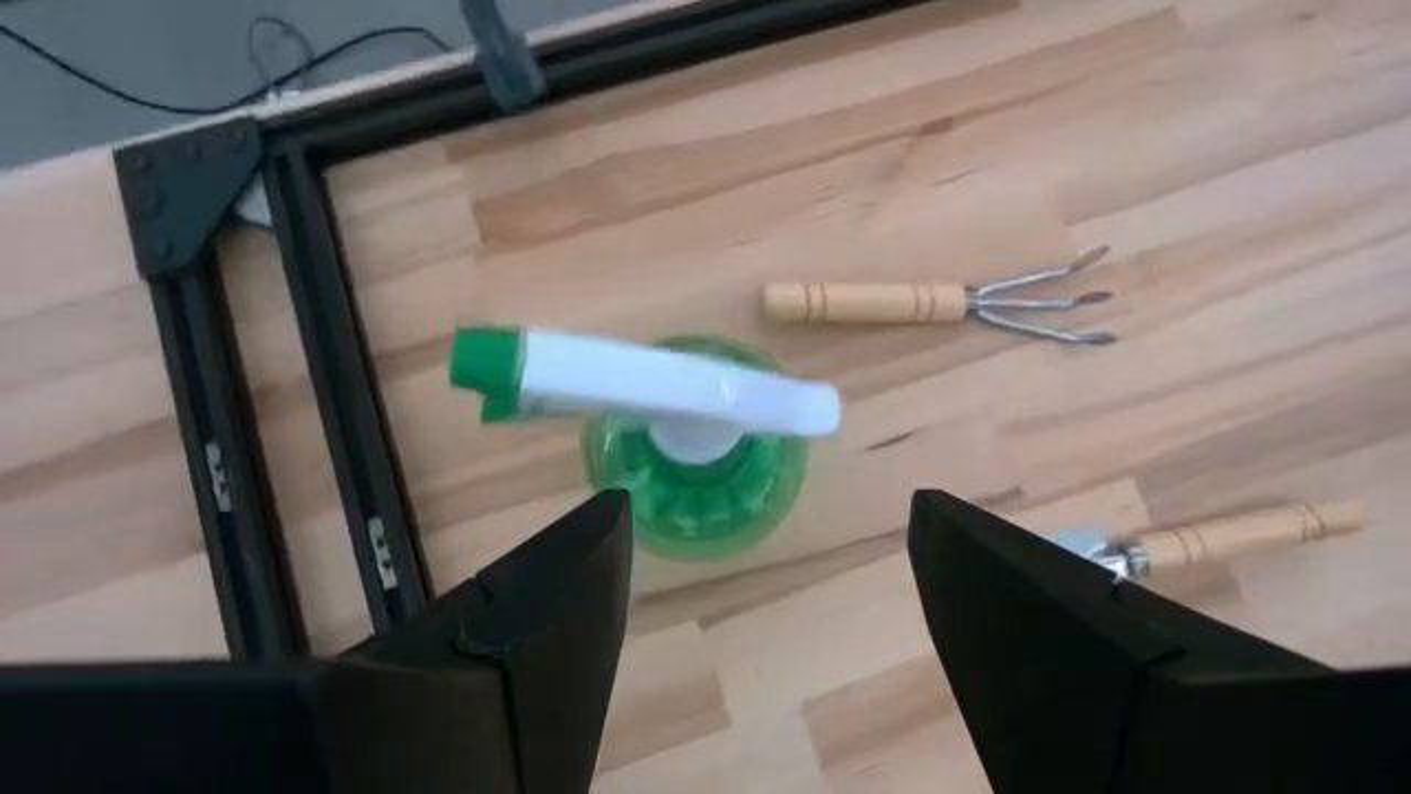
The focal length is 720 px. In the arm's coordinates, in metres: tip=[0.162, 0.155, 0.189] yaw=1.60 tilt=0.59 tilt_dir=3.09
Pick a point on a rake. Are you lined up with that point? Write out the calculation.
Rake: at (938, 303)
Going straight down, the gripper lands at: (716, 556)
Error right in the picture ≈ 0.101 m
Error up in the picture ≈ 0.112 m
Picture right, in the arm's axes = (cos(yaw), sin(yaw)) = (cos(1.60), sin(1.60)) = (-0.029, 1.000)
Picture up, in the arm's axes = (-sin(yaw), cos(yaw)) = (-1.000, -0.029)
Move = error right × picture right + error up × picture up = 0.101 × (-0.029, 1.000) + 0.112 × (-1.000, -0.029) = (-0.115, 0.098) m
Goal = tip + move = (0.162, 0.155) + (-0.115, 0.098) = (0.047, 0.253) m
Length of the move = √((-0.115)² + 0.098²) = 0.151 m
Lined up (within 0.02 m)? 0.151 ≥ 0.02, so no
